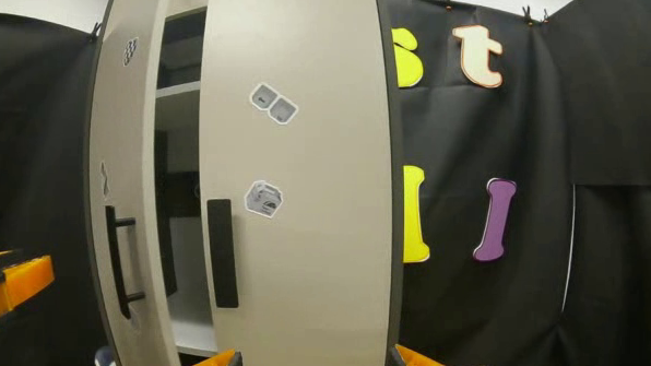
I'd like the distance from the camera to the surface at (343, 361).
The depth is 0.366 m.
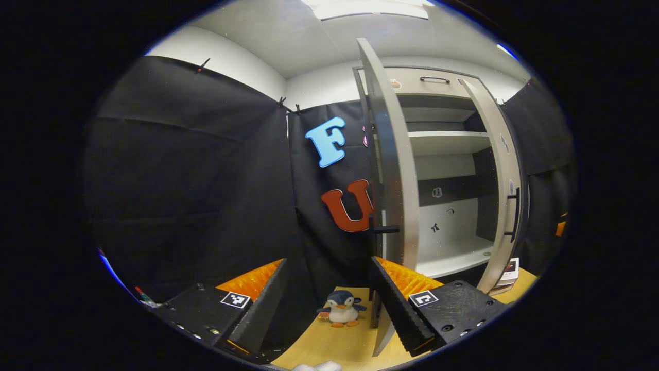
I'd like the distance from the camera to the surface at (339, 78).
The depth is 1.126 m.
